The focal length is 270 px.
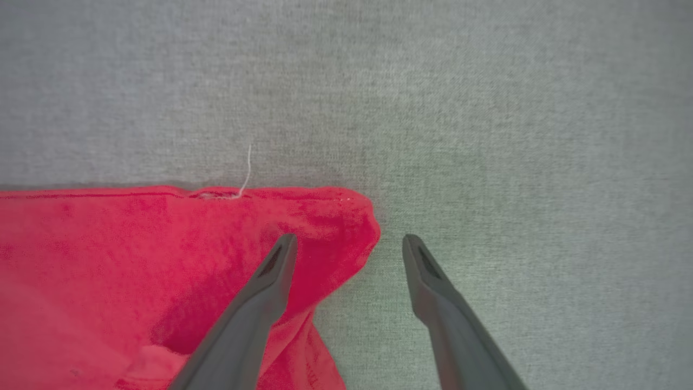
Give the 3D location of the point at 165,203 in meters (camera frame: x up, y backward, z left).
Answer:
(-0.005, -0.117, 0.080)

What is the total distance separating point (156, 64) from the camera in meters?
0.119

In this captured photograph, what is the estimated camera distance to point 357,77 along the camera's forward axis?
12.3 cm

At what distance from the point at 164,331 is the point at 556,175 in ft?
0.663

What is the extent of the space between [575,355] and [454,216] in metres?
0.110

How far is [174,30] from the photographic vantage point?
0.118 meters

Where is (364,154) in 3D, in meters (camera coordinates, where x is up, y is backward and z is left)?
(0.018, -0.125, -0.009)

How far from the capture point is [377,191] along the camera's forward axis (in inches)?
4.97

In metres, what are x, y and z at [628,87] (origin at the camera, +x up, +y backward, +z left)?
(0.054, -0.129, -0.145)

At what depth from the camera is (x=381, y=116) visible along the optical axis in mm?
124

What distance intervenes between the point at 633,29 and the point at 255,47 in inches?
7.53

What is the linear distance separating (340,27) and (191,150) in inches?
3.50

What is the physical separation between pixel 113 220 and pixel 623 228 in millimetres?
250

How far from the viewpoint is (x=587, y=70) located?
0.417 ft

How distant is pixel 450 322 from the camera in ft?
0.230

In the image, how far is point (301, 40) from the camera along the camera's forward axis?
0.121 m

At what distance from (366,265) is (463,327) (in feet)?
0.212

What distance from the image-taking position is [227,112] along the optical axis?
0.397 feet
